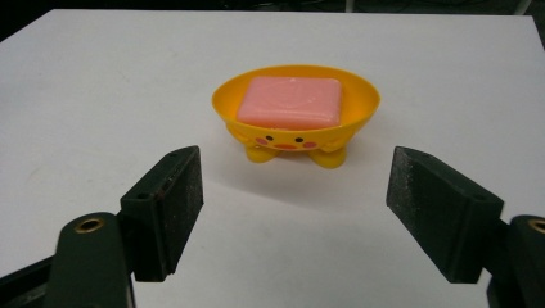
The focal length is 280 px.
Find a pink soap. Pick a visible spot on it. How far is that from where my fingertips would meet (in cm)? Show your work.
Where the fingertips would meet: at (294, 170), depth ≈ 11.2 cm
Pink soap: at (288, 103), depth ≈ 20.7 cm
Ahead = object depth - fingertip depth = 20.7 - 11.2 = 9.5 cm
Right of the fingertips ≈ 0.3 cm
Down from the fingertips ≈ -4.4 cm
Total distance = √(ahead² + right² + down²) = √(9.5² + 0.3² + (-4.4)²) = 10.5 cm
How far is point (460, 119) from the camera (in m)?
0.245
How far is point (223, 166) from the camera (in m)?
0.251
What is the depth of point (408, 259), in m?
0.182
